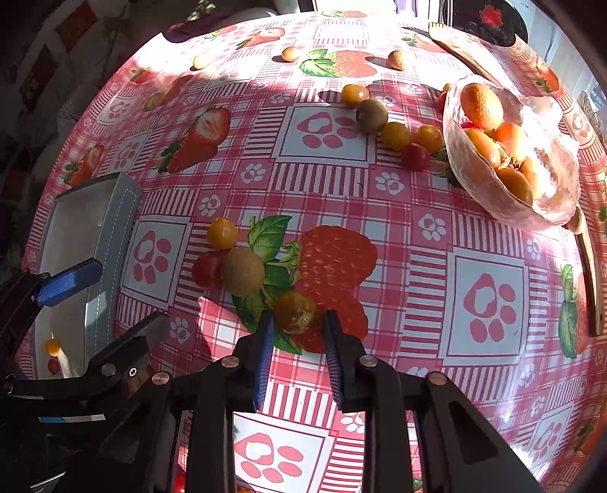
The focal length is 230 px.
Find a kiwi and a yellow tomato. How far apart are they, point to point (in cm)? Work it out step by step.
Kiwi: pixel (243, 271), depth ≈ 12.4 cm
Yellow tomato: pixel (222, 233), depth ≈ 13.8 cm
Difference across the image ≈ 2.8 cm
Depth difference = 13.8 − 12.4 = 1.4 cm
Total distance = √(difference across the image² + depth difference²) = √(2.8² + 1.4²) = 3.1 cm
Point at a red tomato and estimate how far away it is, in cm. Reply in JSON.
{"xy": [208, 269], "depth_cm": 13.3}
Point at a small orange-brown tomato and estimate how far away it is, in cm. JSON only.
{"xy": [295, 312], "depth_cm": 12.1}
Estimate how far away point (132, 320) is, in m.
0.155
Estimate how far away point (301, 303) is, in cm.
12.3
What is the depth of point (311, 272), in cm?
13.8
